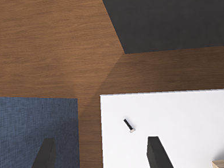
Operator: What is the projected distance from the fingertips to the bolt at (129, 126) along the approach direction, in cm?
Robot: Still 19.5 centimetres.
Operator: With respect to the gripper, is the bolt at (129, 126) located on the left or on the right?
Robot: From what I can see, right.
